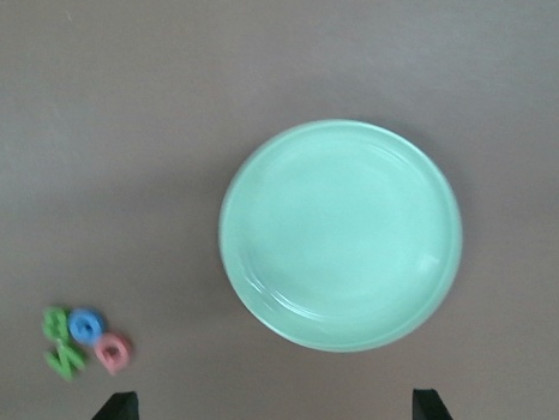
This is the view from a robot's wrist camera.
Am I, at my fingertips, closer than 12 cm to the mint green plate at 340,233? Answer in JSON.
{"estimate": false}
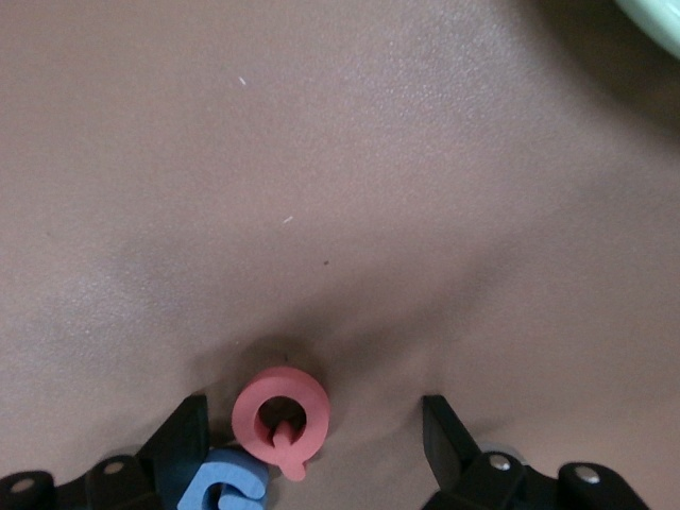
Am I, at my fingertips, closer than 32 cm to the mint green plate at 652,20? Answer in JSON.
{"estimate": true}
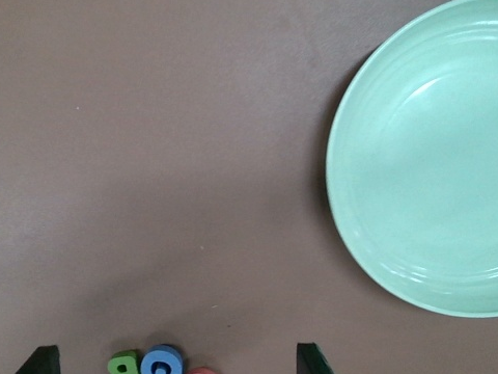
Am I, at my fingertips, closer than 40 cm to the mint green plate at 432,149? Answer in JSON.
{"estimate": true}
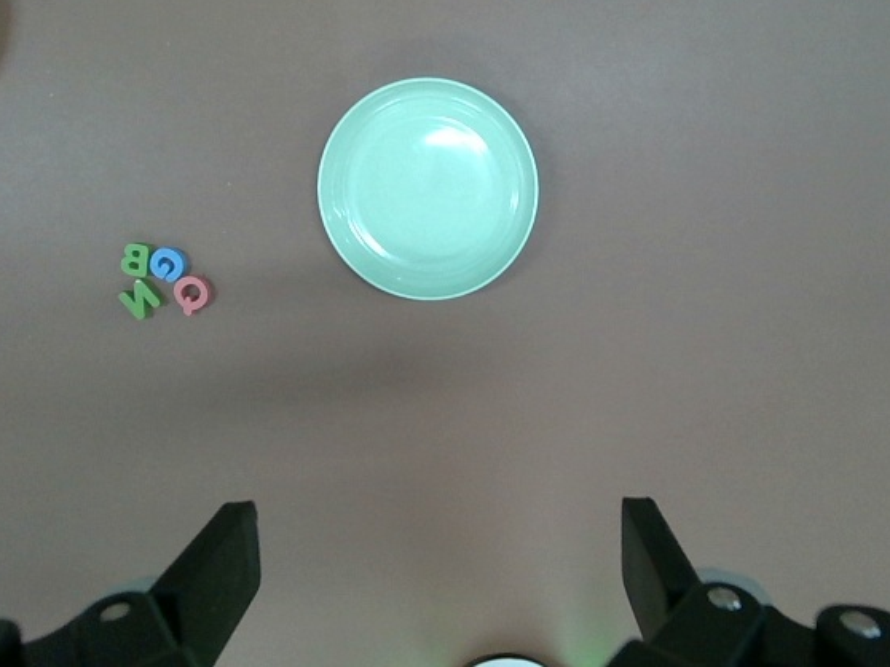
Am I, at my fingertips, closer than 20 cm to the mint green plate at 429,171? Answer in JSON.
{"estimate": false}
